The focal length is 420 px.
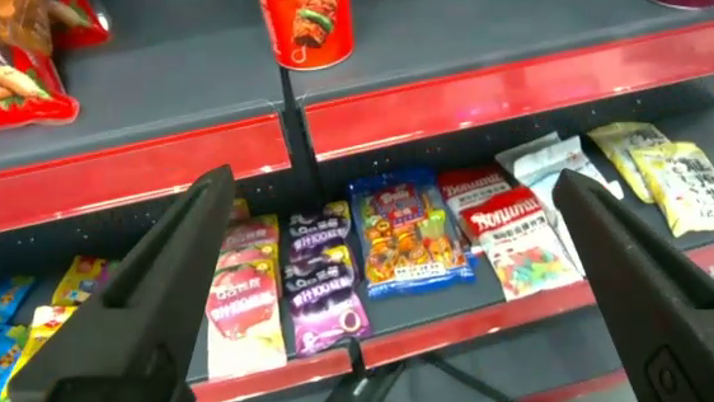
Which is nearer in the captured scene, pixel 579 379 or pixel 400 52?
pixel 400 52

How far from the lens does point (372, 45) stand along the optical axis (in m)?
0.33

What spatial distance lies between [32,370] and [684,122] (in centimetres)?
104.1

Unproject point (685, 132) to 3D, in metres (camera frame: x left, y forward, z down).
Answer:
(-0.641, 0.796, -0.133)

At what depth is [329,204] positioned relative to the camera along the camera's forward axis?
73.1 centimetres

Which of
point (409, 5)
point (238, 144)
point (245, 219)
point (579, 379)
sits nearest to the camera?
point (238, 144)

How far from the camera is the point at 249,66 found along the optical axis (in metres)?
0.33

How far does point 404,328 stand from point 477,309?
110mm

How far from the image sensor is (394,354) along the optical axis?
0.61m

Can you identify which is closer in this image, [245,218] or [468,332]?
[468,332]

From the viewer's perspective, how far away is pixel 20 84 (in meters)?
0.30

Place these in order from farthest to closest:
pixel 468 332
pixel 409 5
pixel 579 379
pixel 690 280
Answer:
1. pixel 579 379
2. pixel 468 332
3. pixel 409 5
4. pixel 690 280

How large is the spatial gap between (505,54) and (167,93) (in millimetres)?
253

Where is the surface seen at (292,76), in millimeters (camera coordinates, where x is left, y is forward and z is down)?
(48, 317, -94)

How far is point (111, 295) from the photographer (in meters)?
0.08

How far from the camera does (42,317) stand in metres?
0.65

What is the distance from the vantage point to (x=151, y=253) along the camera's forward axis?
91 mm

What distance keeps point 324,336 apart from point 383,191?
260mm

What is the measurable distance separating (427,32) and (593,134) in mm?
615

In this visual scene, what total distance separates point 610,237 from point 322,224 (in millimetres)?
624

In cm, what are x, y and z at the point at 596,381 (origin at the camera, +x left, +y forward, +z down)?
(-53.1, 90.8, 39.8)

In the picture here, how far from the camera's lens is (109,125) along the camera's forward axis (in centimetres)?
29.6

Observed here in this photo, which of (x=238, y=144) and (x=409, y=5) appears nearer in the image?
(x=238, y=144)
